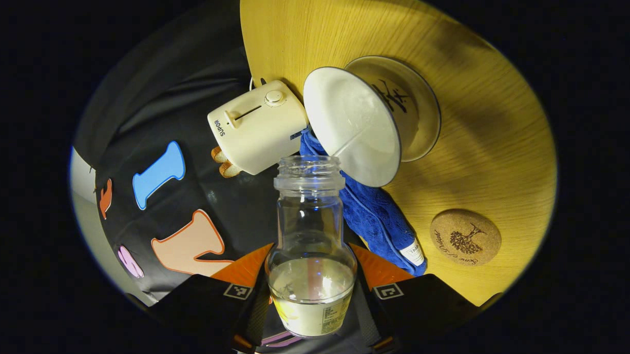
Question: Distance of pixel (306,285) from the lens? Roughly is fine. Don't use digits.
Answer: Seven centimetres.

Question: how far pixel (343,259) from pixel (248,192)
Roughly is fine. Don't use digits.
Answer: Forty-one centimetres.

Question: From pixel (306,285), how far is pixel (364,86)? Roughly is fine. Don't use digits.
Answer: Twelve centimetres.

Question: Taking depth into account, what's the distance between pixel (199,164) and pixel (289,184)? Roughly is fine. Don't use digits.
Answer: Fifty centimetres.

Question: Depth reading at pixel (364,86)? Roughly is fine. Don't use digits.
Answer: Seven centimetres.

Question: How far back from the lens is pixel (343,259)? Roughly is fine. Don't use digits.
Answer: Nine centimetres.

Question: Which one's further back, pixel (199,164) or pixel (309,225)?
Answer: Pixel (199,164).

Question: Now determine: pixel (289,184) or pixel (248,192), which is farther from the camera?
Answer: Pixel (248,192).

